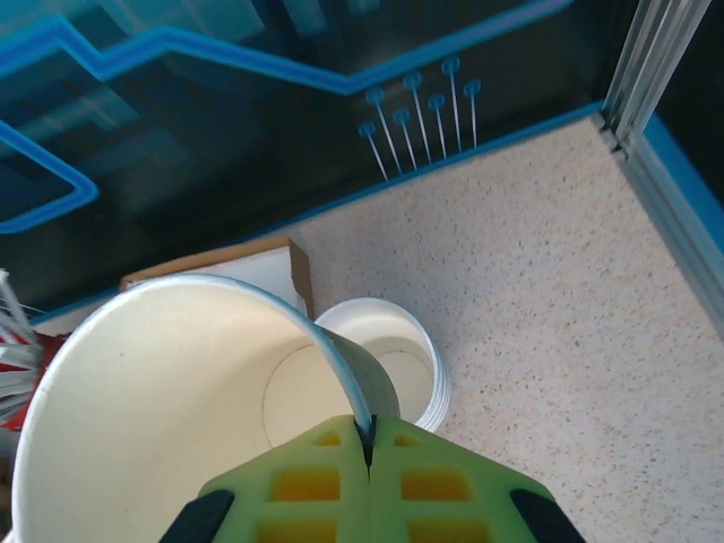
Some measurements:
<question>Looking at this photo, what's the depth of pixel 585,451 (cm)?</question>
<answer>38.1 cm</answer>
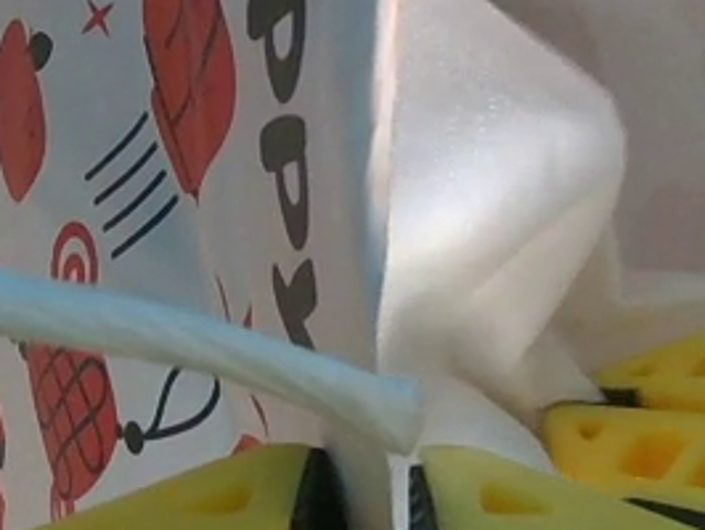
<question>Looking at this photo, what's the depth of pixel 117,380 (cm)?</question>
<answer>17.1 cm</answer>
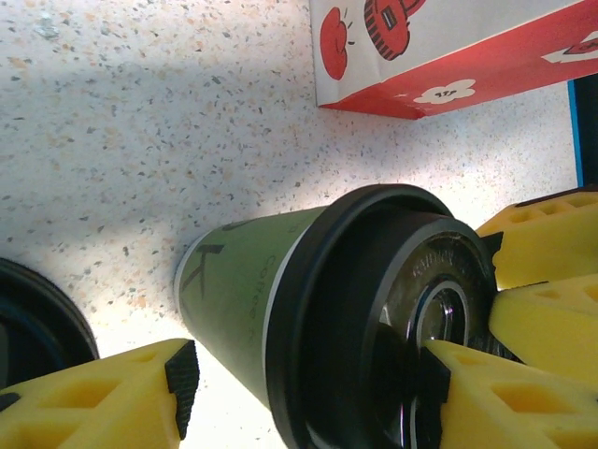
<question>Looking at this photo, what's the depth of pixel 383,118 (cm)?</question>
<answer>27.3 cm</answer>
